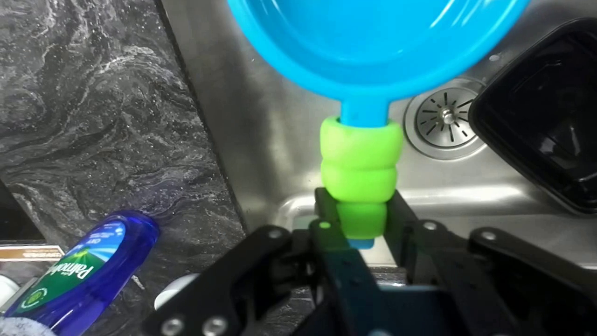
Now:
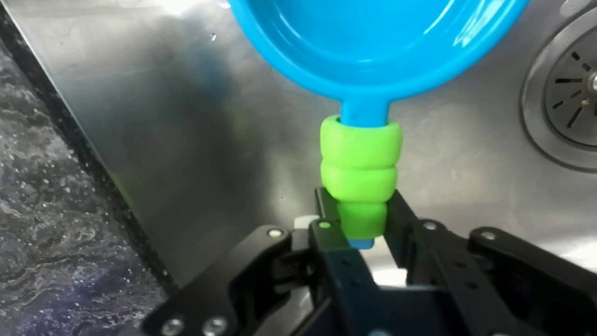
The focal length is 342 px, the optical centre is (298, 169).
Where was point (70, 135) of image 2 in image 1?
[201, 114]
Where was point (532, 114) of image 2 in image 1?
[411, 125]
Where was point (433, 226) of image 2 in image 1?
on the gripper
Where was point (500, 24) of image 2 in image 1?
moved
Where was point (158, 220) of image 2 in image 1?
[224, 153]
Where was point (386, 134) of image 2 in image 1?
moved
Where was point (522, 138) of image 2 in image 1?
[405, 136]
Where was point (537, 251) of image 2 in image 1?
on the gripper
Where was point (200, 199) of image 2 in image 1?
[238, 145]
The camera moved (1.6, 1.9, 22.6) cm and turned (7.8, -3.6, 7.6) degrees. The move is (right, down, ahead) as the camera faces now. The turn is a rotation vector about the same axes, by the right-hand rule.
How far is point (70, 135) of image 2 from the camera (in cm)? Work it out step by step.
In image 1: (201, 114)
Lens distortion: small
Corrected for the turn = (201, 114) rotated by (-7.8, 3.6, -7.6) degrees = (221, 173)
Parallax in x = 221 - 70 = 151 px
Pixels from centre = 221 - 298 = -77 px
Depth = (focal length * move right - pixels from centre * move ahead) / parallax = (342 * 1.6 - (-77) * 22.6) / 151 = (547.2 - (-1740.2)) / 151 = 2287.4 / 151 = 15.1 cm
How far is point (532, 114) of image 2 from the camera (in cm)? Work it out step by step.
In image 1: (411, 125)
Lens distortion: small
Corrected for the turn = (411, 125) rotated by (-7.8, 3.6, -7.6) degrees = (430, 155)
Parallax in x = 430 - 532 = -102 px
Pixels from centre = 430 - 298 = 132 px
Depth = (focal length * move right - pixels from centre * move ahead) / parallax = (342 * 1.6 - 132 * 22.6) / (-102) = (547.2 - 2983.2) / (-102) = -2436 / (-102) = 23.9 cm
